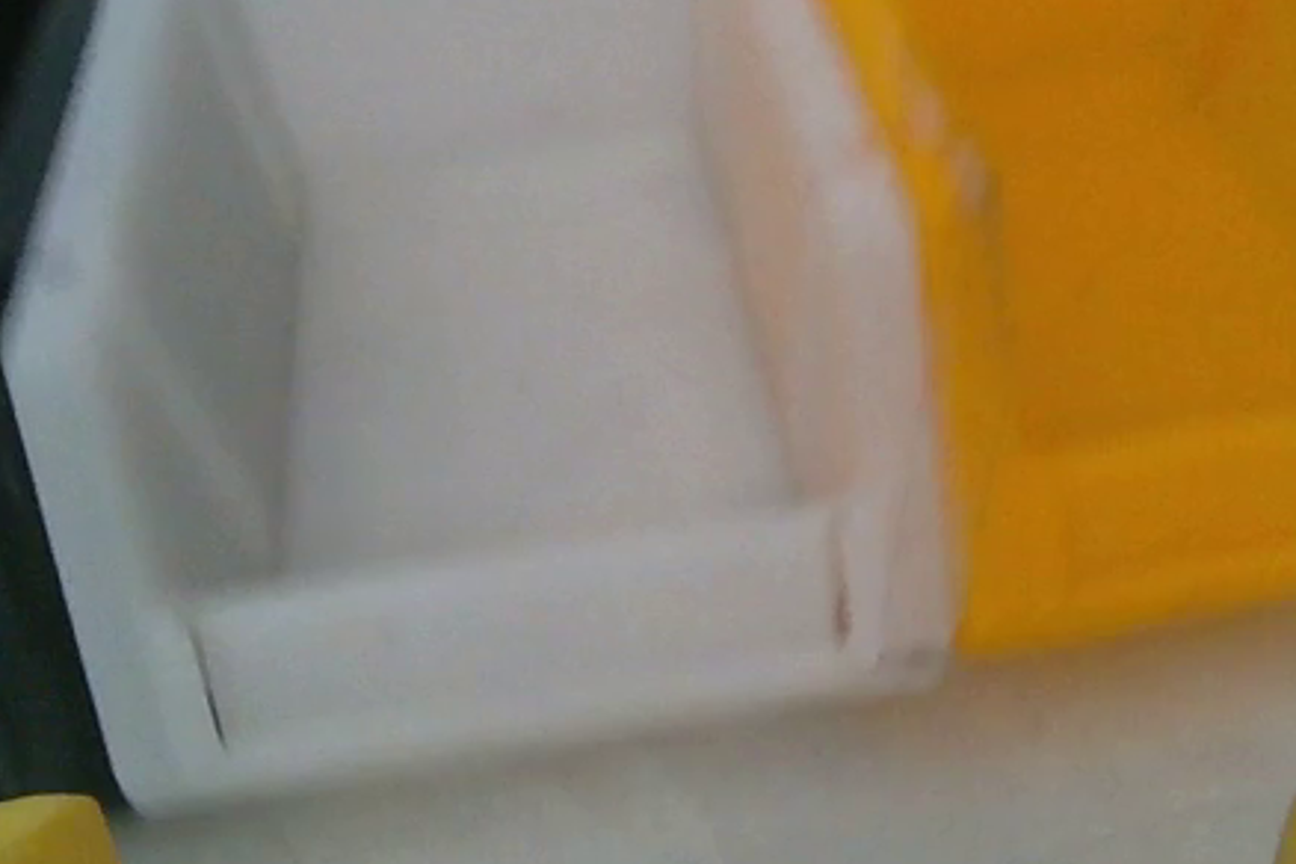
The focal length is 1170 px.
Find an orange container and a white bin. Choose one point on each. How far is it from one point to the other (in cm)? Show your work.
Orange container: at (1259, 116), depth ≈ 26.4 cm
White bin: at (468, 365), depth ≈ 24.9 cm
Offset across the image ≈ 18.7 cm
Depth offset = 26.4 - 24.9 = 1.5 cm
Total distance = √(offset across the image² + depth offset²) = √(18.7² + 1.5²) = 18.8 cm
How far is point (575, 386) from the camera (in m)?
0.244
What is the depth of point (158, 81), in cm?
19.2
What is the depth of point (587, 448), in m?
0.234
